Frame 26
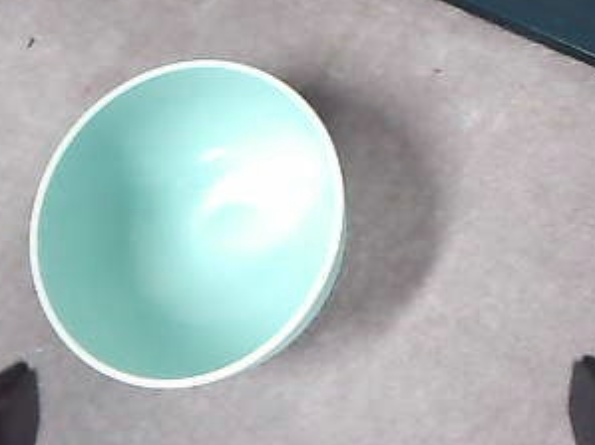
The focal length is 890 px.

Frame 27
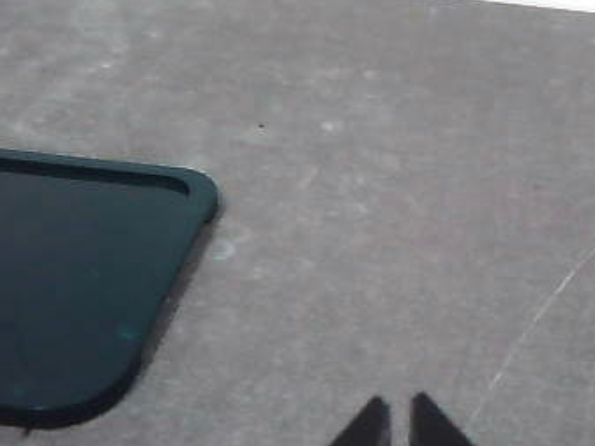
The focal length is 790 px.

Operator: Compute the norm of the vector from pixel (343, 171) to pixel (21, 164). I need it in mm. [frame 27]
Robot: Approx. 156 millimeters.
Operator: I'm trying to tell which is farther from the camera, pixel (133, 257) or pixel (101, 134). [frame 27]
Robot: Pixel (101, 134).
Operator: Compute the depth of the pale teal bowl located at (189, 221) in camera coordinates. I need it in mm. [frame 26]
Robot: Approx. 375 millimeters.
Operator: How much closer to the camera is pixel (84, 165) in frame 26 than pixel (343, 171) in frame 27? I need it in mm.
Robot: 62 millimeters.
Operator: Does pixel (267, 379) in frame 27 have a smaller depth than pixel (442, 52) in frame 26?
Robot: Yes.
